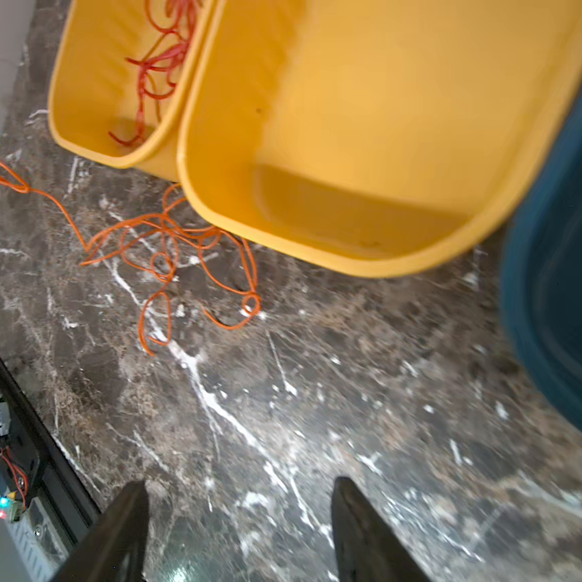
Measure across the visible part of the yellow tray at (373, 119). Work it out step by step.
Actual span ≈ 15.9 cm
Edge pixels: (179, 138), (554, 138)
Apparent span = 554 - 179 = 375 px
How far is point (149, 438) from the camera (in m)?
0.279
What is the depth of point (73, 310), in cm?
35.7
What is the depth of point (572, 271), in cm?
14.2
